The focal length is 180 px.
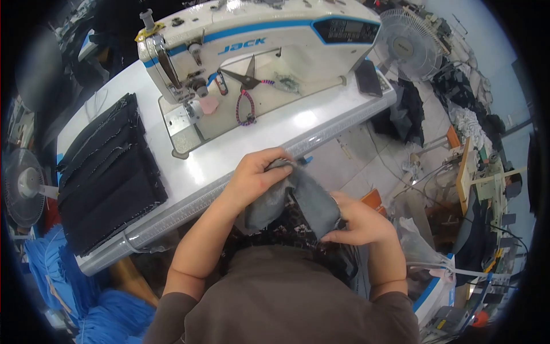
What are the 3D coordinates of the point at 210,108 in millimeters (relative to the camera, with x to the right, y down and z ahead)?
(-133, -140, 351)

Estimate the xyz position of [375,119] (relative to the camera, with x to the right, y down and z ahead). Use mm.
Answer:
(854, -438, 1237)

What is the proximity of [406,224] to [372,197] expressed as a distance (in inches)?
11.29

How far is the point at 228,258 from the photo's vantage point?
1.185 ft

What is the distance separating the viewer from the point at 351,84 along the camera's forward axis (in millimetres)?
433

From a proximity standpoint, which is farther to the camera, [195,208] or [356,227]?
[195,208]

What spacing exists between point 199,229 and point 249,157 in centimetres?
14.6

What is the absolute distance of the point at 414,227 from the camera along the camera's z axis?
2.052 feet

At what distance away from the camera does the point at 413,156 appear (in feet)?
3.927

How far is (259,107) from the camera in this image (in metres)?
0.374

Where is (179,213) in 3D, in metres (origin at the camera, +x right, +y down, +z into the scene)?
(-0.184, 0.082, 0.312)

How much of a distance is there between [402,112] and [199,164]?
118.0 centimetres

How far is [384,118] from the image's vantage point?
4.165 ft

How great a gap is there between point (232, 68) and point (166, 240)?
49.8cm

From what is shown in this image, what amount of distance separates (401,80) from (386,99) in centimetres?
96.1

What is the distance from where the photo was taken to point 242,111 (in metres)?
0.360

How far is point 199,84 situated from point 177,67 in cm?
5.5

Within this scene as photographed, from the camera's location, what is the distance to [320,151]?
118.5cm

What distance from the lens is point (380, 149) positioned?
3.836 ft
